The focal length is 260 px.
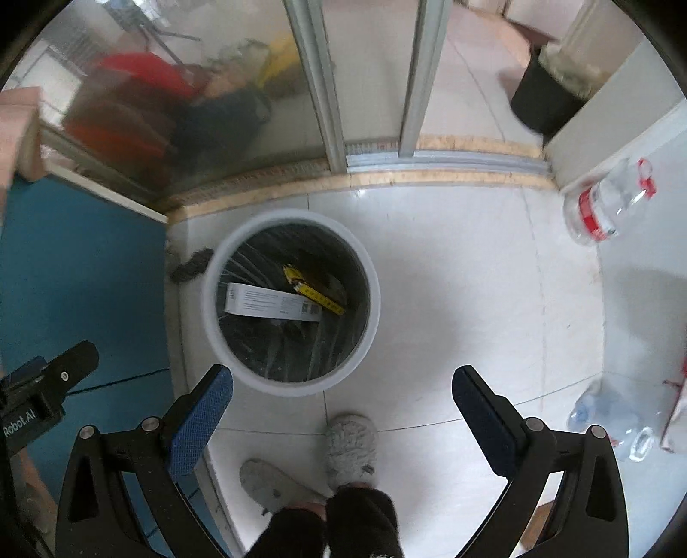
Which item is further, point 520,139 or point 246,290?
point 520,139

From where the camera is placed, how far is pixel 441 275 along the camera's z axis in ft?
1.82

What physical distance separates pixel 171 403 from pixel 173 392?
30 millimetres

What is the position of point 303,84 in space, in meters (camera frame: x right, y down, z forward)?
(-0.062, -0.326, 0.318)

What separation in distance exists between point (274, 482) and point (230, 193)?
75.7 centimetres

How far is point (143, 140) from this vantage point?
13.55 inches

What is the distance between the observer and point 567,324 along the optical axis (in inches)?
20.37

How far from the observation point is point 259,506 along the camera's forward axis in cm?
52.7

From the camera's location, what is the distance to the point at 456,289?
0.55m

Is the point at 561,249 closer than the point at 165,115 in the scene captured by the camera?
No

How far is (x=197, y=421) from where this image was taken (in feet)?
0.24

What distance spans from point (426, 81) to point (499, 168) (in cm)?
36.6

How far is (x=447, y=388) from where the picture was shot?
0.53m

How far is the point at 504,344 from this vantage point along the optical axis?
530 millimetres

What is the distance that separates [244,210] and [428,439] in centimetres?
71.0

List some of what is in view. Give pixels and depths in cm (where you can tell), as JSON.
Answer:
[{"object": "blue cabinet", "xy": [77, 274]}, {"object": "white paper box", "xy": [270, 304], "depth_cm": 36.2}, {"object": "red label", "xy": [590, 214]}, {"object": "sliding glass door", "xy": [364, 78]}, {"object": "dark basket", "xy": [550, 98]}, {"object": "yellow box", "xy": [313, 295]}]

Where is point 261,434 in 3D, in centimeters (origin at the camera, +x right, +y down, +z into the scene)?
(-19.6, 34.6, 54.8)
